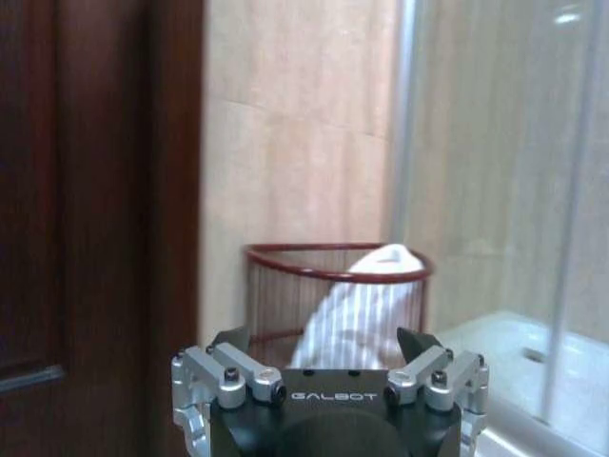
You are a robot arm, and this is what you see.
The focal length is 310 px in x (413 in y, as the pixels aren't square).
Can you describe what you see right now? I see a bathroom corner with a reddish-brown basket holding a white cloth, between dark wood on the left and a glass shower enclosure on the right, with my gripper at the bottom.
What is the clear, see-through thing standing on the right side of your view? It is the glass panel of a shower enclosure.
Tell me the distance between the camera and the hamper near [279, 303]. Report lengths in centimeters. 64.2 cm, roughly.
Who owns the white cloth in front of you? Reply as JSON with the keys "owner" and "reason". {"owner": null, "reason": "The photo doesn't show who the cloth belongs to, so I can't tell."}
Would you say point [448, 247] or the towel near [358, 309] is farther from the camera? That would be point [448, 247].
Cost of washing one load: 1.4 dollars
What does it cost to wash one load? 1.4 dollars
